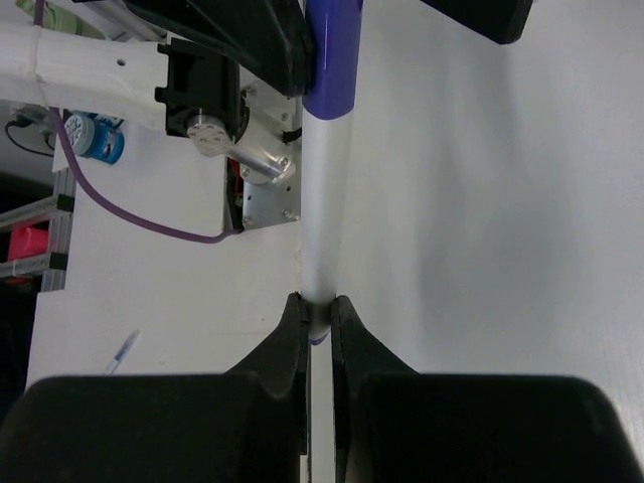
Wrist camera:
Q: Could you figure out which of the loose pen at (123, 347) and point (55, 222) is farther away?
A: Point (55, 222)
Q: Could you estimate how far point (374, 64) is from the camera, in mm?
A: 442 mm
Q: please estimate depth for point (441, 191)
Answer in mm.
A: 379 mm
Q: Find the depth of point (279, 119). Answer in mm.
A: 483 mm
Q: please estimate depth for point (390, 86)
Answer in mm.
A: 428 mm
